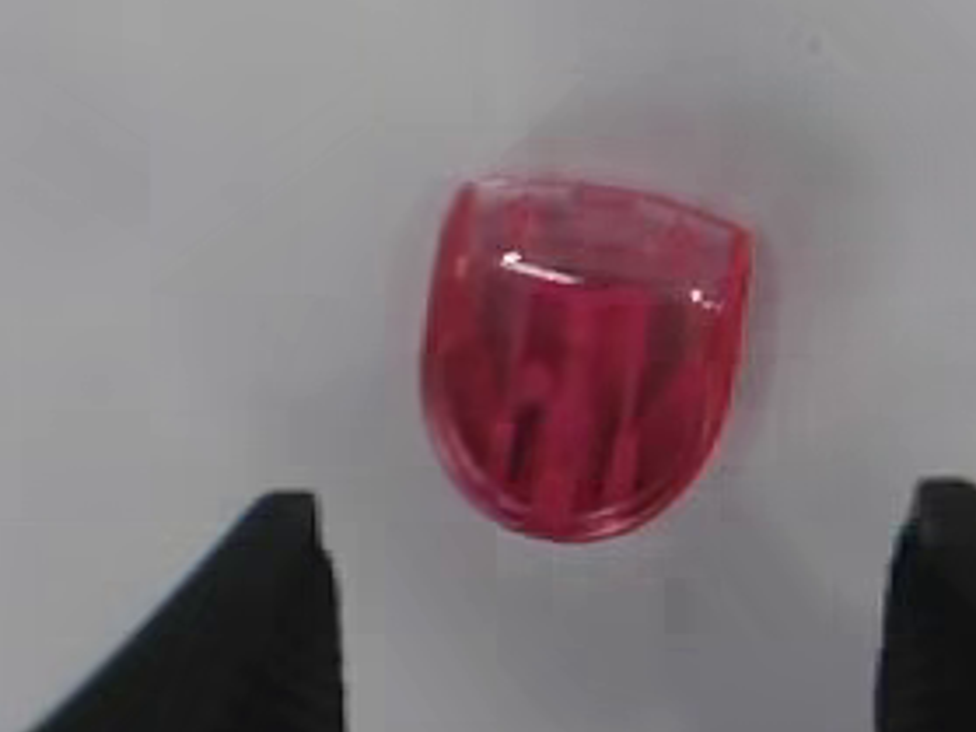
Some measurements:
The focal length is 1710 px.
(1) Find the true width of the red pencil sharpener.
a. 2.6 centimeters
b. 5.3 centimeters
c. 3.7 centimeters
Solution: c.
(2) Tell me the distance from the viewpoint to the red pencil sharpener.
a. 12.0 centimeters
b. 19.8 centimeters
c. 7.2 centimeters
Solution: b.
